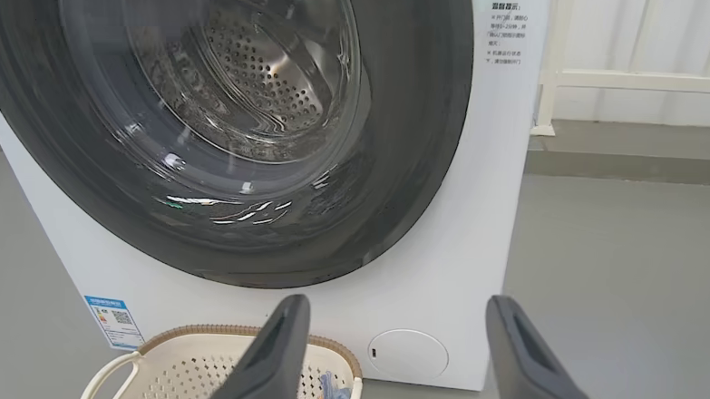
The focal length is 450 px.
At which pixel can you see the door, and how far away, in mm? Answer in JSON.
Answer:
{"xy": [421, 91], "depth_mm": 357}

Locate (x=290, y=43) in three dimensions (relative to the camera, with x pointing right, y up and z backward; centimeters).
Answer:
(-6.1, 14.8, -44.3)

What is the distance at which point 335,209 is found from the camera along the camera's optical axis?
1.433 feet

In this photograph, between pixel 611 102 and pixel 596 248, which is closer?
pixel 596 248

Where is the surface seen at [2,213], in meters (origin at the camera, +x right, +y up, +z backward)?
(-0.881, -0.036, -1.144)

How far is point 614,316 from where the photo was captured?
2.289 feet

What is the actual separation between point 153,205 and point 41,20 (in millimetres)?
197

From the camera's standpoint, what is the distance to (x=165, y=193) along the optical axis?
491 millimetres

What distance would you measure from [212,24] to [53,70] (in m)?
0.16

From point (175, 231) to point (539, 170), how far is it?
942 mm

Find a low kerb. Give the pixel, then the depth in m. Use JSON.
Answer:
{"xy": [709, 155], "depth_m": 1.060}

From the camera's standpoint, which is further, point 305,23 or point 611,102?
point 611,102

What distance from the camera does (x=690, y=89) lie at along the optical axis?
107.5 cm

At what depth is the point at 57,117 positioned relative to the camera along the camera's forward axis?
470 millimetres

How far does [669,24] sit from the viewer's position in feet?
3.46

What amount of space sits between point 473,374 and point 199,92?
465 millimetres

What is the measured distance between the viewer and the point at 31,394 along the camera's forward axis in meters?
0.64

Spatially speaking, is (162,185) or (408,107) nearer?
(408,107)

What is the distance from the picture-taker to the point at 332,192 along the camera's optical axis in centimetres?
44.0
